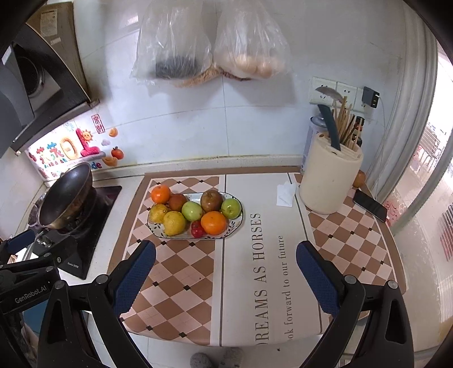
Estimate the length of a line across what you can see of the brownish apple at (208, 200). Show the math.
Actual span ≈ 6.2 cm
Opposite edges: (200, 202), (223, 199)
Span in the image = √((223 − 200)² + (202 − 199)²) = 23 px
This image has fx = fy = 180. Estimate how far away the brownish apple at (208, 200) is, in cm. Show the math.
Distance from the camera = focal length × actual span ÷ span in the image = 180 × 6.2 ÷ 23 = 48.5 cm
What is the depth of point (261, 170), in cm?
61.8
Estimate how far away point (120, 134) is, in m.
0.53
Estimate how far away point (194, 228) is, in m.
0.43
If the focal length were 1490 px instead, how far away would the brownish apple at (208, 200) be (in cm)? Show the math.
Distance from the camera = focal length × actual span ÷ span in the image = 1490 × 6.2 ÷ 23 = 401.7 cm
